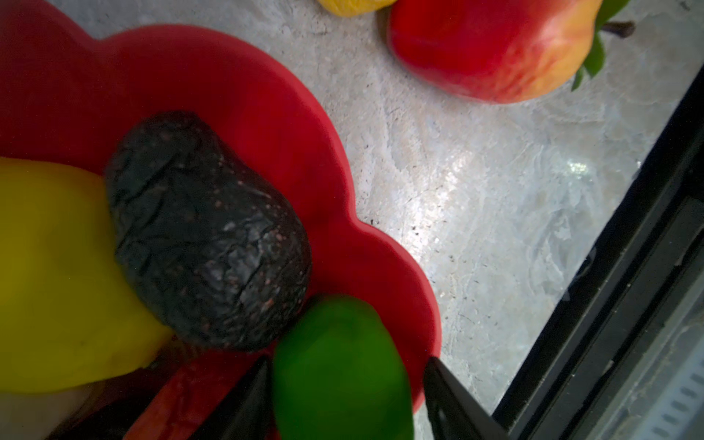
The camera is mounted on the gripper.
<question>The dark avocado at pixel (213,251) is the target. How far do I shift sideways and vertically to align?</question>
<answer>left by 0.039 metres / up by 0.048 metres</answer>
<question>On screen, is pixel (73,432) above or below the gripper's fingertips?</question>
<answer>below</answer>
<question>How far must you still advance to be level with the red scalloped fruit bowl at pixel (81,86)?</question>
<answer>~0.032 metres</answer>
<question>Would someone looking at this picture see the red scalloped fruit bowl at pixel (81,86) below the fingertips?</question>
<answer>no</answer>
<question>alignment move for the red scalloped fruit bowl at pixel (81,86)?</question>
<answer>left by 0.086 metres / up by 0.090 metres</answer>
